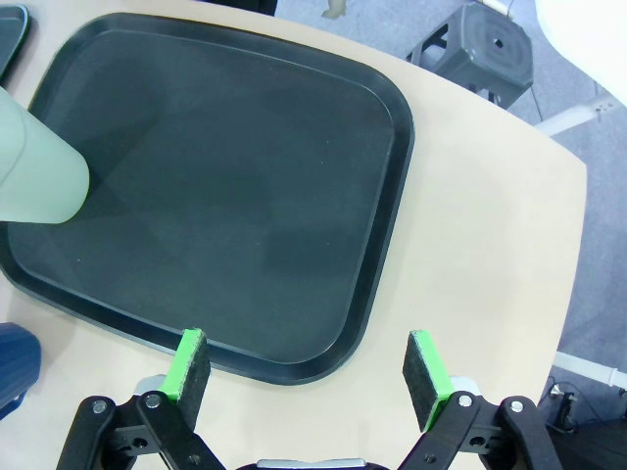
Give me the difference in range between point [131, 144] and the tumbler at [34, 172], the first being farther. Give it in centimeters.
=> approximately 8.9 cm
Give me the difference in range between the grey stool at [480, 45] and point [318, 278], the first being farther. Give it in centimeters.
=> approximately 50.5 cm
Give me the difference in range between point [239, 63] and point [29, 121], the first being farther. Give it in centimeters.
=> approximately 11.4 cm
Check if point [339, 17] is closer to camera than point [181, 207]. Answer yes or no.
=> no
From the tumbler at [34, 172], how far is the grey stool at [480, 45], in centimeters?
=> approximately 100.2 cm
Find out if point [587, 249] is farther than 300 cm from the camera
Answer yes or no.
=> no
